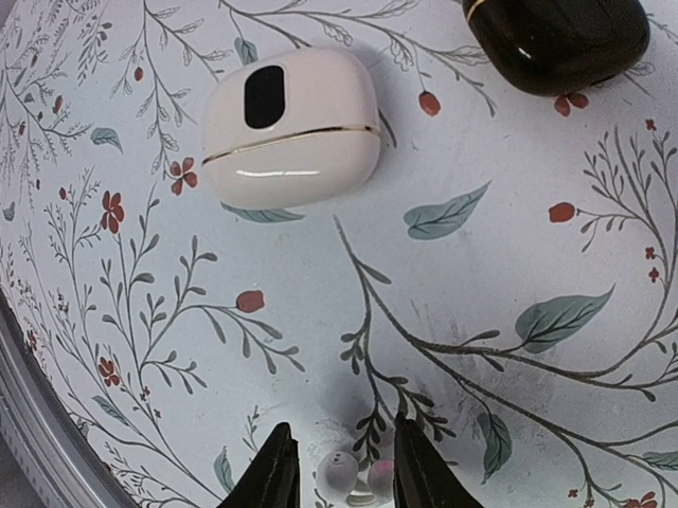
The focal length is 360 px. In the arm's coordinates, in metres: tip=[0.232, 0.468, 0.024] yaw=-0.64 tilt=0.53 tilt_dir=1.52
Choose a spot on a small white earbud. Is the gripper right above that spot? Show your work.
Small white earbud: pixel (337, 470)
Where the gripper would land: (358, 415)
Error right in the picture: about -0.006 m
Error up in the picture: about -0.021 m
Picture right, in the arm's axes = (cos(yaw), sin(yaw)) = (cos(-0.64), sin(-0.64)) = (0.802, -0.597)
Picture up, in the arm's axes = (-sin(yaw), cos(yaw)) = (0.597, 0.802)
Move = error right * picture right + error up * picture up = -0.006 * (0.802, -0.597) + (-0.021) * (0.597, 0.802) = (-0.017, -0.013) m
Goal = tip + move = (0.232, 0.468) + (-0.017, -0.013) = (0.215, 0.455) m
Distance to move = sqrt((-0.017)^2 + (-0.013)^2) = 0.021 m
Lined up (within 0.02 m)? 0.021 >= 0.02, so no
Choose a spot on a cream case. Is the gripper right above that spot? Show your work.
Cream case: pixel (290, 127)
Where the gripper would land: (358, 415)
Error right in the picture: about -0.009 m
Error up in the picture: about 0.083 m
Picture right, in the arm's axes = (cos(yaw), sin(yaw)) = (cos(-0.64), sin(-0.64)) = (0.802, -0.597)
Picture up, in the arm's axes = (-sin(yaw), cos(yaw)) = (0.597, 0.802)
Move = error right * picture right + error up * picture up = -0.009 * (0.802, -0.597) + 0.083 * (0.597, 0.802) = (0.042, 0.072) m
Goal = tip + move = (0.232, 0.468) + (0.042, 0.072) = (0.274, 0.540) m
Distance to move = sqrt(0.042^2 + 0.072^2) = 0.083 m
Lined up (within 0.02 m)? 0.083 >= 0.02, so no
